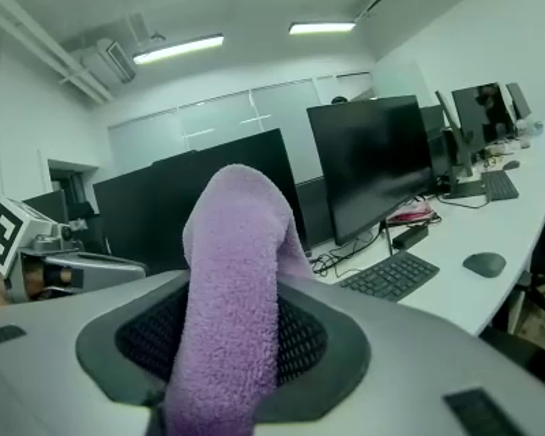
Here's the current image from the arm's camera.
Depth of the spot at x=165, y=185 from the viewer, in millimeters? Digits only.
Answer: 460
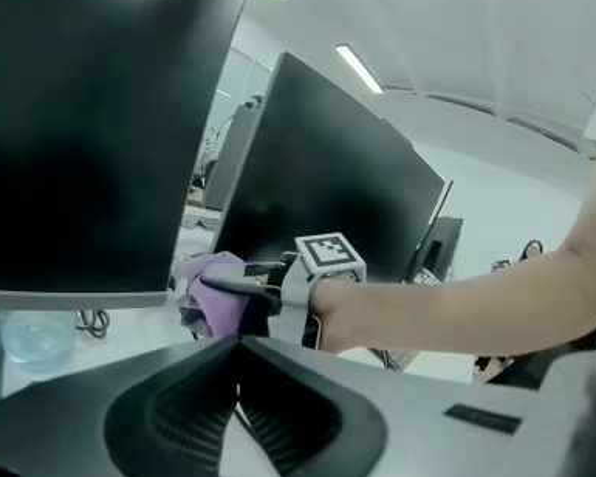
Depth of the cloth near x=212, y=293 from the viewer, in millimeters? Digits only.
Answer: 262
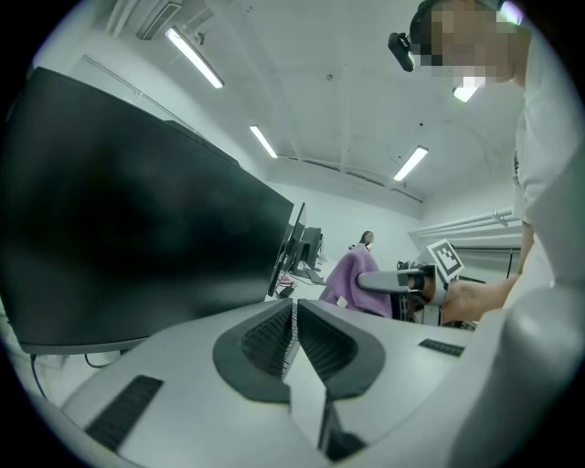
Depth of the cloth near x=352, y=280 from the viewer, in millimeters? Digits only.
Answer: 200
